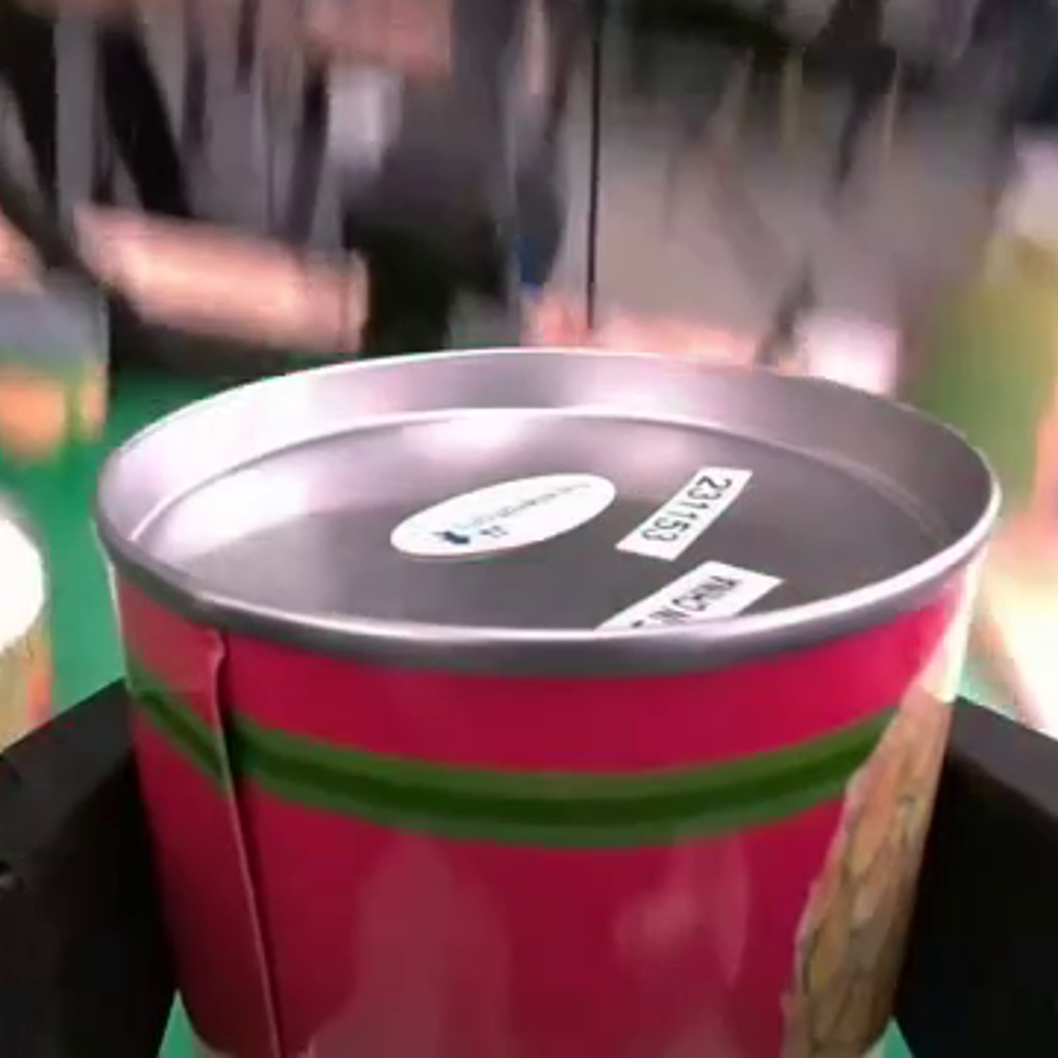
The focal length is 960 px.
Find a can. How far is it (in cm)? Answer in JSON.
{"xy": [545, 586], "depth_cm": 7.8}
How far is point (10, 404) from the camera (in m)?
0.450
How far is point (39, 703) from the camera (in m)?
0.313
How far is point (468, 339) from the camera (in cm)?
51.8
